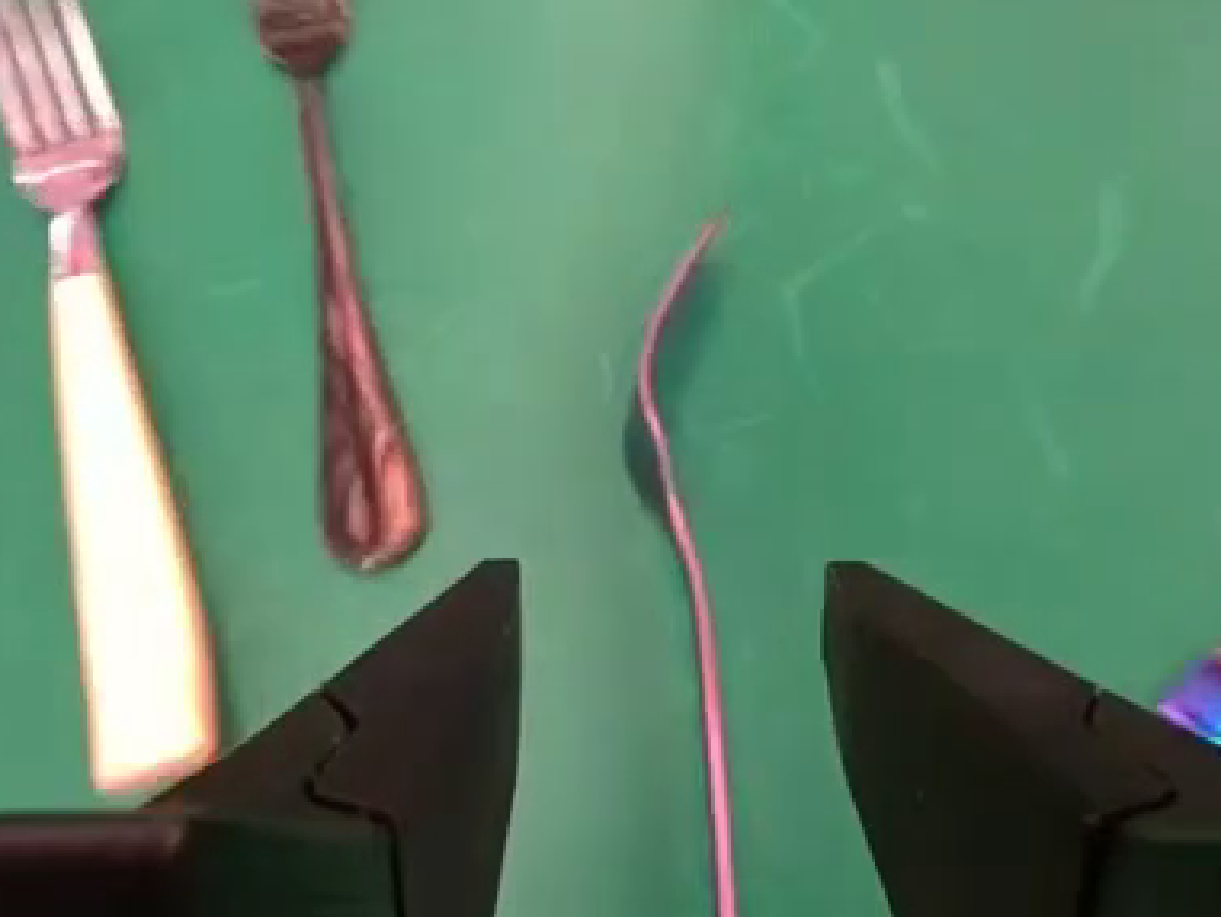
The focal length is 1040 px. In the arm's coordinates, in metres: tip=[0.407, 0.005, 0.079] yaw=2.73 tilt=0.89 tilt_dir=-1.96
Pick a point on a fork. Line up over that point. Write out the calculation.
Fork: at (152, 703)
Going straight down, the gripper lands at: (651, 770)
Offset right in the picture ~ -0.082 m
Offset up in the picture ~ 0.008 m
Picture right, in the arm's axes = (cos(yaw), sin(yaw)) = (cos(2.73), sin(2.73)) = (-0.916, 0.400)
Picture up, in the arm's axes = (-sin(yaw), cos(yaw)) = (-0.400, -0.916)
Move = offset right * picture right + offset up * picture up = -0.082 * (-0.916, 0.400) + 0.008 * (-0.400, -0.916) = (0.072, -0.040) m
Goal = tip + move = (0.407, 0.005) + (0.072, -0.040) = (0.479, -0.035) m
Distance to move = sqrt(0.072**2 + (-0.040)**2) = 0.082 m
Lined up to begin with (within 0.02 m)? 0.082 >= 0.02, so no
